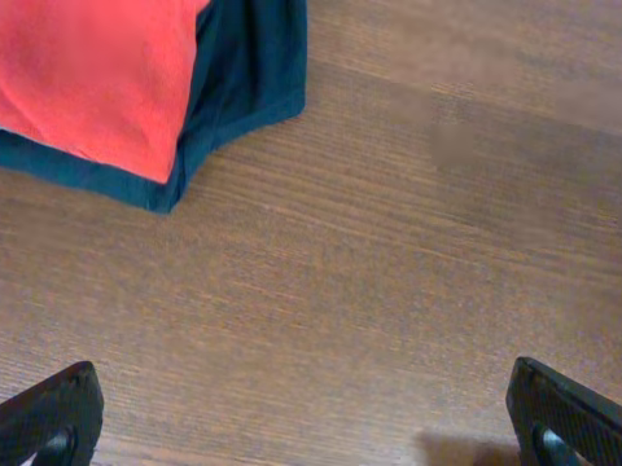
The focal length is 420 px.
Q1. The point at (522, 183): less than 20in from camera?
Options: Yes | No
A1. Yes

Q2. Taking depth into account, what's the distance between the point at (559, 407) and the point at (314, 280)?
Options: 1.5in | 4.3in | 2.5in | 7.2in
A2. 7.2in

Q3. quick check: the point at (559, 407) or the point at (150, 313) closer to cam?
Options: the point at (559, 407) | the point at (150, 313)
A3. the point at (559, 407)

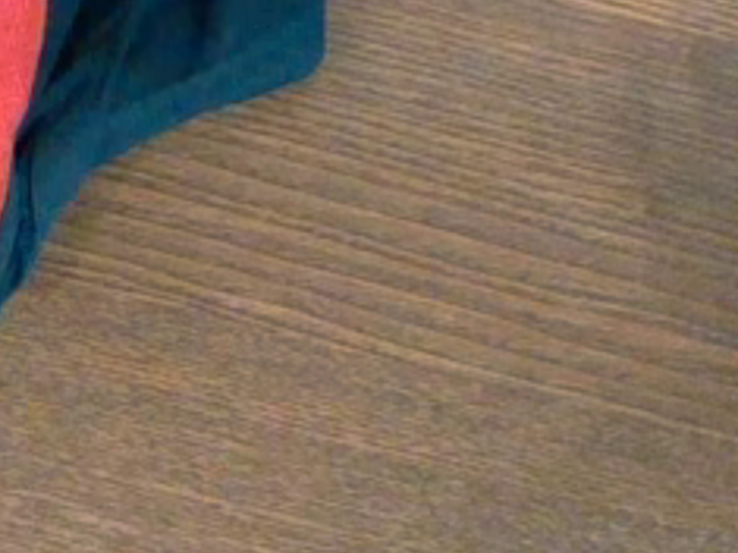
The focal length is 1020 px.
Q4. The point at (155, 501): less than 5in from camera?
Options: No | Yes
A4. No

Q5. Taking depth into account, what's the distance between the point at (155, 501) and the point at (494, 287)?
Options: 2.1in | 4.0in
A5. 4.0in

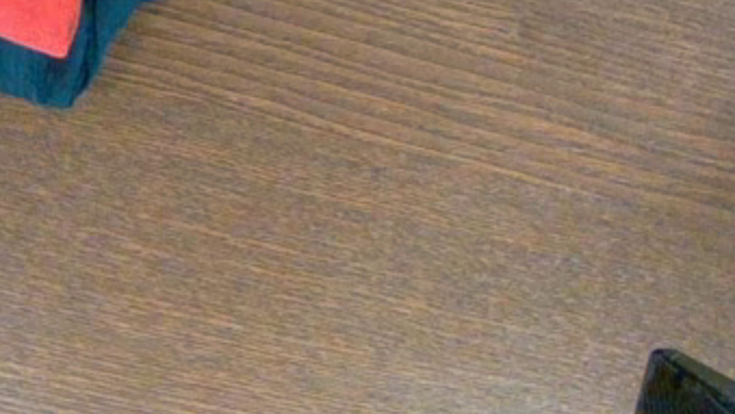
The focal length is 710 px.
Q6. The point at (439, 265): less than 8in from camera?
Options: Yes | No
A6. No

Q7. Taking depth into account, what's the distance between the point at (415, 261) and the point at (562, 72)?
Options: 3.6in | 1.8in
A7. 3.6in

